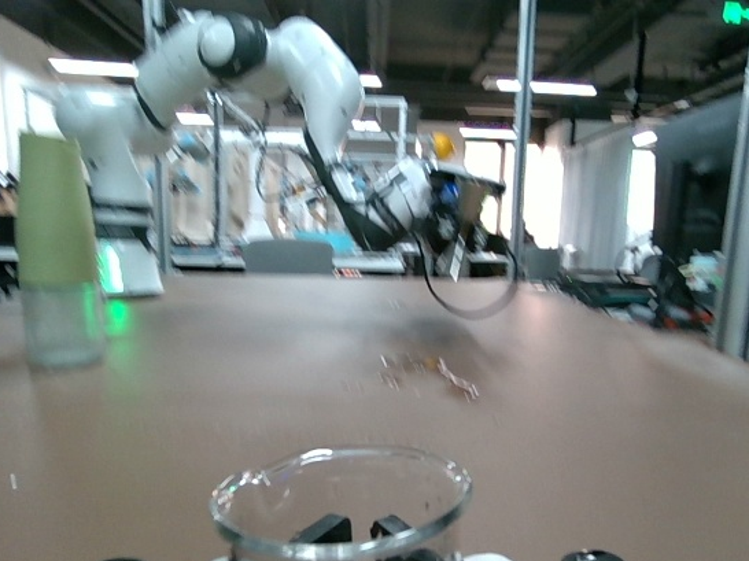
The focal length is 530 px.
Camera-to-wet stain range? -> 59 centimetres
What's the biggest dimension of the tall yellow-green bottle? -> 23 centimetres
